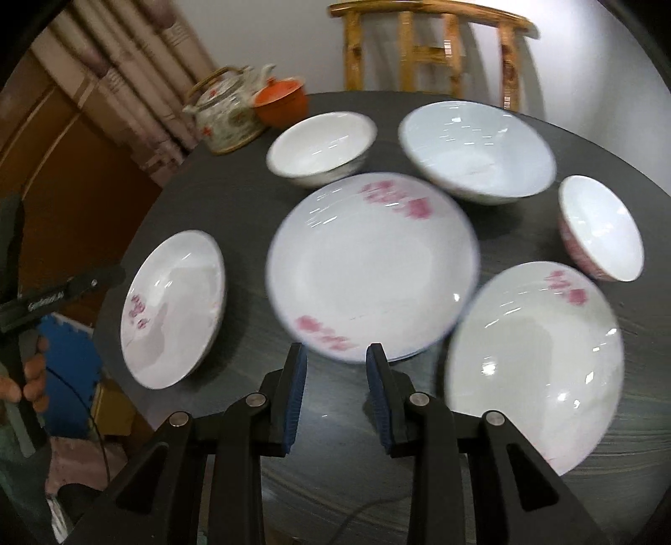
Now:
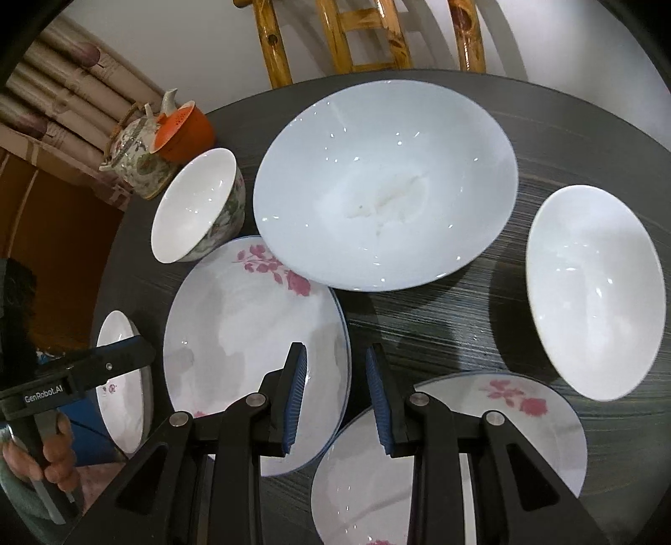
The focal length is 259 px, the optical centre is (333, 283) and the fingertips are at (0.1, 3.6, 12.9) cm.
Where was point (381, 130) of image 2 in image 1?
[472, 131]
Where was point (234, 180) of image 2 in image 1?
[370, 134]
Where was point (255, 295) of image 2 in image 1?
[372, 220]
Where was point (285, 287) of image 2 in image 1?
[402, 215]
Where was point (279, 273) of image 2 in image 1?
[400, 204]
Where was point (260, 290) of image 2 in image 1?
[377, 217]
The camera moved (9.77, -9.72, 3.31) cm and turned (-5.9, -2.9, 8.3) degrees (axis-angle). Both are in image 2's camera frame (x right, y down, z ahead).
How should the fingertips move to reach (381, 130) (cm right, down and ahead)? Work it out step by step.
Same point in image 1: (472, 131)
Lens distortion: too large to triangulate
Estimated depth ≈ 15.5 cm
Right of the camera ≈ 3.3 cm
Down from the camera ≈ -10.7 cm
From the fingertips = (right, down, depth) - fingertips = (3.3, -10.7, 15.5) - (0.1, 3.6, 12.9) = (3.2, -14.3, 2.6) cm
Between the fingers? no
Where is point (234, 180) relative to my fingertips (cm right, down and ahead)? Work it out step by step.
Same point in image 1: (370, 134)
Lens distortion: too large to triangulate
Estimated depth ≈ 17.1 cm
Right of the camera ≈ -7.3 cm
Down from the camera ≈ -7.6 cm
From the fingertips = (right, down, depth) - fingertips = (-7.3, -7.6, 17.1) - (0.1, 3.6, 12.9) = (-7.4, -11.2, 4.2) cm
Between the fingers? no
